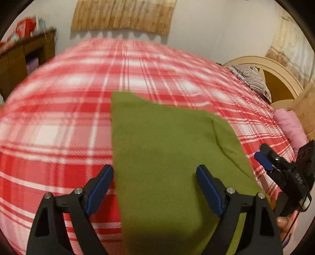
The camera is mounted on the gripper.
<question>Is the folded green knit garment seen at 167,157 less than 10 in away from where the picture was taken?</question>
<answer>yes</answer>
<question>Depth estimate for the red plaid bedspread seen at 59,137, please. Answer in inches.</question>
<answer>5.1</answer>
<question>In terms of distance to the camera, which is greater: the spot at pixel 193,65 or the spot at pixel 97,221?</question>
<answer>spot at pixel 193,65</answer>
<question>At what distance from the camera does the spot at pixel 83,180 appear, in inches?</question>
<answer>4.3</answer>
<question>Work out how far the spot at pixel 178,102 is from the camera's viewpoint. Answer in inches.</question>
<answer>10.4</answer>
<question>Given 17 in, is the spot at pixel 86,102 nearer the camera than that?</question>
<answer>yes</answer>
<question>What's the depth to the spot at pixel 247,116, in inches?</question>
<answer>13.9</answer>
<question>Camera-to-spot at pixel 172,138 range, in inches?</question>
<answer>6.7</answer>
